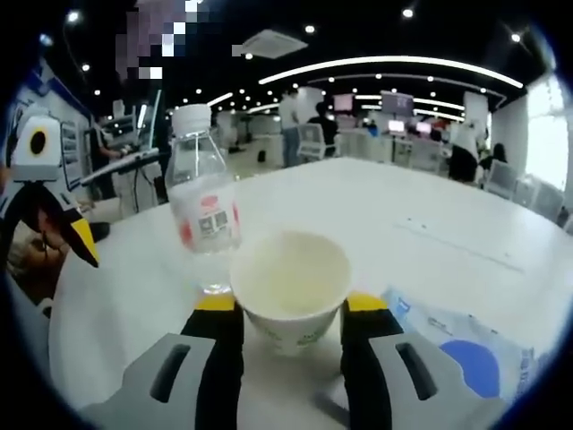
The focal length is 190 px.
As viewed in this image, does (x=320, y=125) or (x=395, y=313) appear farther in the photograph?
(x=320, y=125)

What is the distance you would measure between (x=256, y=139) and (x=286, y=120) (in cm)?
200.6

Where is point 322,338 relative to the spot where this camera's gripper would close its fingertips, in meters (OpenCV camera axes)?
(0.015, 0.049, 0.002)

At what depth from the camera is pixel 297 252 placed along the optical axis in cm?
12.6

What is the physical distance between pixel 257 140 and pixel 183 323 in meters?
5.254

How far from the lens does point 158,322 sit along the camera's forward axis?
129 millimetres

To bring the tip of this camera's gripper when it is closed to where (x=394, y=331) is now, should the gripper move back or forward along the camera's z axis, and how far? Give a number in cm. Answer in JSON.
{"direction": "back", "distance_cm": 6.8}

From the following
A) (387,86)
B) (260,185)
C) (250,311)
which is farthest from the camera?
(387,86)

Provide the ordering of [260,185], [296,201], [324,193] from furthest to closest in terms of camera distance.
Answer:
[260,185], [324,193], [296,201]

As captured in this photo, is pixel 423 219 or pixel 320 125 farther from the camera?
pixel 320 125

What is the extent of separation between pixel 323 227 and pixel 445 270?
19.9 cm

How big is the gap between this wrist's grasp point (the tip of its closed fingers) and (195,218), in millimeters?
96

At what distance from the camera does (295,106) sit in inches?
119.61

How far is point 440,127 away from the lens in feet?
11.691

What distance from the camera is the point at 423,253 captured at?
0.710 feet

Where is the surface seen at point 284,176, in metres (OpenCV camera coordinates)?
(-0.020, -0.116, 0.619)

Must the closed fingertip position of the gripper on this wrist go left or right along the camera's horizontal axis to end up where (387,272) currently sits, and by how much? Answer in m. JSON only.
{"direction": "right", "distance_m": 0.102}

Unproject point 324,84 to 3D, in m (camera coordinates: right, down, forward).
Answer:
(0.964, -3.585, 4.465)

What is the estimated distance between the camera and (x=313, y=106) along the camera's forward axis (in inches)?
118.45

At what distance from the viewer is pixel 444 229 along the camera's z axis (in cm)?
26.4

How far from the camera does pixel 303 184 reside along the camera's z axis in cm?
51.4

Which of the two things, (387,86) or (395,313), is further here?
(387,86)

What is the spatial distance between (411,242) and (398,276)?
0.283 ft

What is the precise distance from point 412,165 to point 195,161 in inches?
121.61

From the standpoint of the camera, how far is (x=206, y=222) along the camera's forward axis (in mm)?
134

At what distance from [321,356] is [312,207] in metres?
0.287

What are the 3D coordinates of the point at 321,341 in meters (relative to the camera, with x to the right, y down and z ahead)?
(0.025, 0.106, 0.126)
